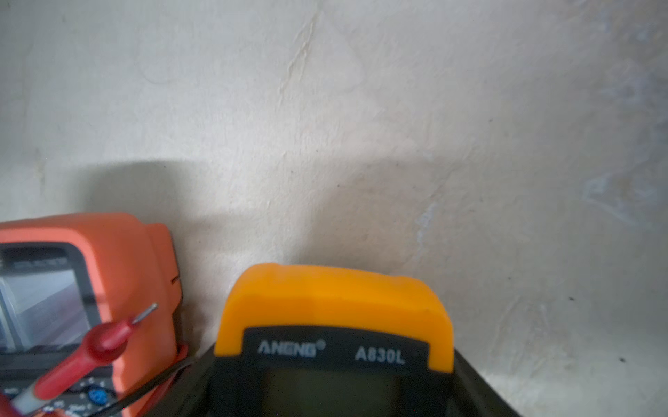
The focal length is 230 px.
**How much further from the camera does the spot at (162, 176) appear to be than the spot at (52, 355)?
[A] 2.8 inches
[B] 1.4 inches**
B

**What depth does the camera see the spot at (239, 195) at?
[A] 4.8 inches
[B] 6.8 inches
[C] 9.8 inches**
A

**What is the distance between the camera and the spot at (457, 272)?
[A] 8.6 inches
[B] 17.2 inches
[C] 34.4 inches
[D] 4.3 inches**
D

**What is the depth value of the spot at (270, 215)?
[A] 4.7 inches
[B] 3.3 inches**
A

